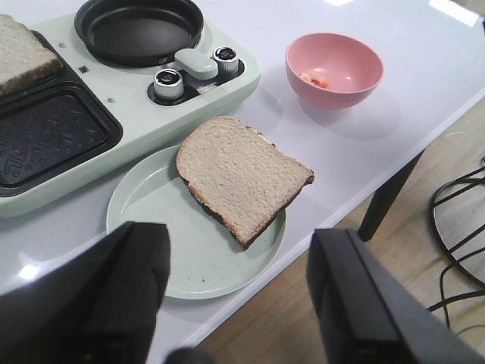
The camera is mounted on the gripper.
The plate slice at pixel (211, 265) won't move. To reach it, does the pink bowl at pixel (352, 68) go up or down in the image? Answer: Down.
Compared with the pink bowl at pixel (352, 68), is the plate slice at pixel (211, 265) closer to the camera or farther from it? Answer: Closer.
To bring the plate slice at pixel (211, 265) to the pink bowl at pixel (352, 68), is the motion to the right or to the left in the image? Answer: Right.
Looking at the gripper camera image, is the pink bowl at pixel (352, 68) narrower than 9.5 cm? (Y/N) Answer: N.
